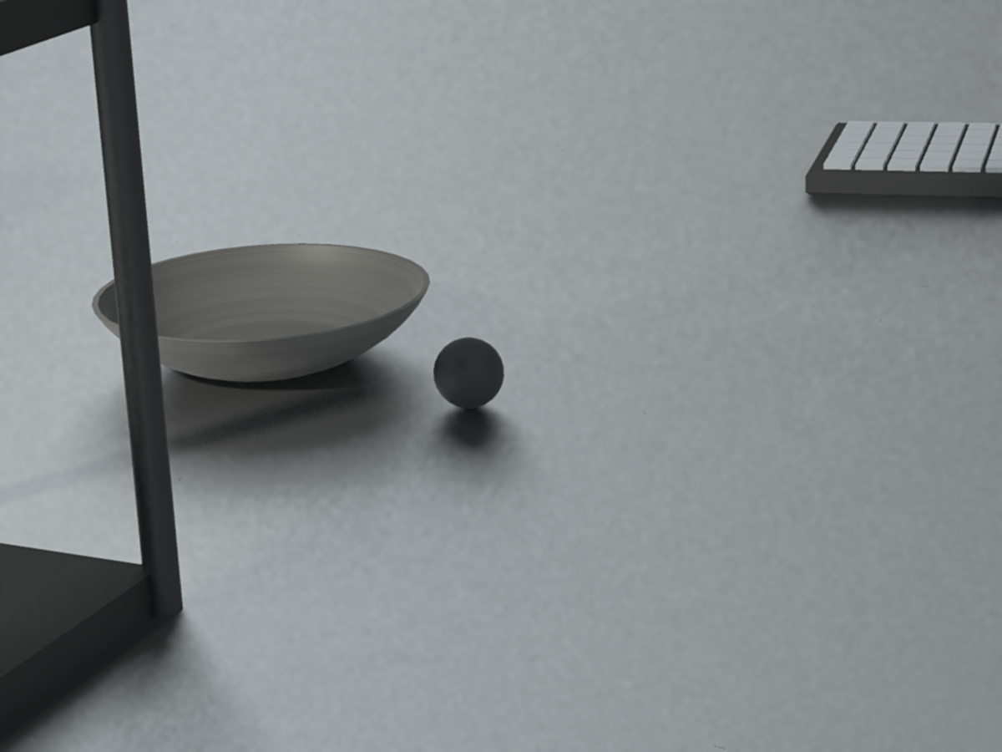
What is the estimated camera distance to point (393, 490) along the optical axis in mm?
1118

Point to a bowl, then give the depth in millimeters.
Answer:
[275, 307], 1351 millimeters

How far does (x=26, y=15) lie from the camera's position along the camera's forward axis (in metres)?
0.889

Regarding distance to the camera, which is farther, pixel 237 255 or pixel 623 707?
pixel 237 255

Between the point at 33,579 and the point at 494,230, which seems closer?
the point at 33,579

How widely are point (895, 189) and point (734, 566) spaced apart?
56.0 centimetres

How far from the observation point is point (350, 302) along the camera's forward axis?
4.395 feet

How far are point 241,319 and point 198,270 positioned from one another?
1.45 inches

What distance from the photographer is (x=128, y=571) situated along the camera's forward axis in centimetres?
99.9

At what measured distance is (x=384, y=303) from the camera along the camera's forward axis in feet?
4.338

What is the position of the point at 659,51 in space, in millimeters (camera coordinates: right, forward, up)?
(119, 1962, 244)

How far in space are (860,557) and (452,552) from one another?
163mm

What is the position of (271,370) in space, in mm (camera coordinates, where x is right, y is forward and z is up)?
(-109, 1236, 3)

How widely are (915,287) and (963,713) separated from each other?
502mm

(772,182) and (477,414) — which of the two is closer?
(477,414)

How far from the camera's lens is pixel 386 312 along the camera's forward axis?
1.315m

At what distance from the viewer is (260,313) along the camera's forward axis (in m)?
1.348

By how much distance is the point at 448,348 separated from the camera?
1.203m
